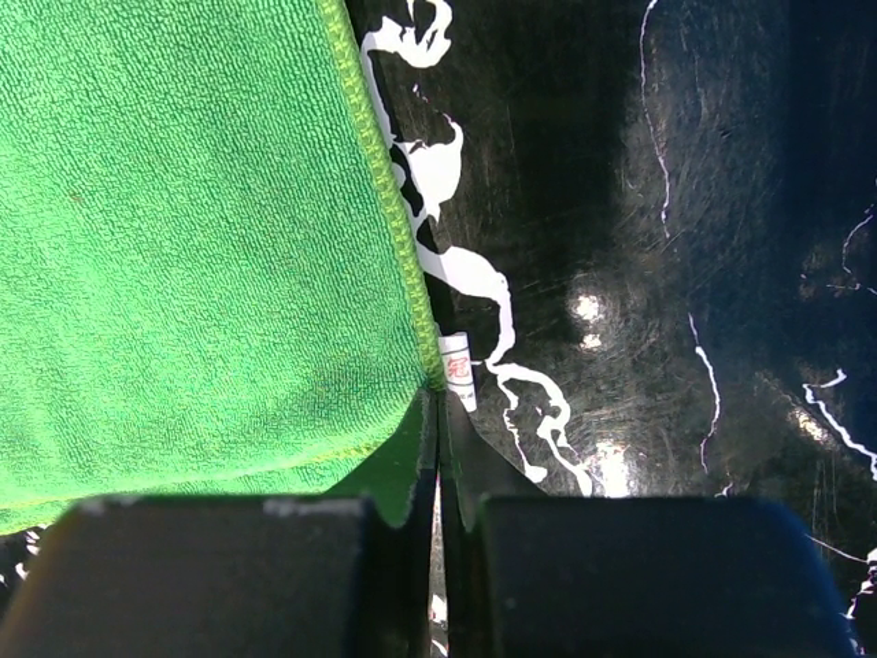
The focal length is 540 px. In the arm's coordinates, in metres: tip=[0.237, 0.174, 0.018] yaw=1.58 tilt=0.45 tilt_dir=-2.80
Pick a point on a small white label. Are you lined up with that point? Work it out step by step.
Small white label: pixel (455, 346)
Going straight down, the gripper lands at: (443, 385)
Error right in the image ≈ 0.003 m
Error up in the image ≈ 0.013 m
Image right, in the arm's axes = (cos(yaw), sin(yaw)) = (cos(1.58), sin(1.58)) = (-0.009, 1.000)
Image up, in the arm's axes = (-sin(yaw), cos(yaw)) = (-1.000, -0.009)
Move = error right × image right + error up × image up = 0.003 × (-0.009, 1.000) + 0.013 × (-1.000, -0.009) = (-0.013, 0.003) m
Target = tip + move = (0.237, 0.174) + (-0.013, 0.003) = (0.224, 0.177) m
Distance to move = √((-0.013)² + 0.003²) = 0.013 m
Lined up (within 0.02 m)? 0.013 < 0.02, so yes
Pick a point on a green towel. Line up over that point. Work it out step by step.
Green towel: pixel (217, 329)
Going straight down, the gripper lands at: (443, 385)
Error right in the image ≈ -0.064 m
Error up in the image ≈ 0.018 m
Image right, in the arm's axes = (cos(yaw), sin(yaw)) = (cos(1.58), sin(1.58)) = (-0.009, 1.000)
Image up, in the arm's axes = (-sin(yaw), cos(yaw)) = (-1.000, -0.009)
Move = error right × image right + error up × image up = -0.064 × (-0.009, 1.000) + 0.018 × (-1.000, -0.009) = (-0.017, -0.064) m
Target = tip + move = (0.237, 0.174) + (-0.017, -0.064) = (0.220, 0.110) m
Distance to move = √((-0.017)² + (-0.064)²) = 0.066 m
Already lined up (within 0.02 m)? 0.066 ≥ 0.02, so no
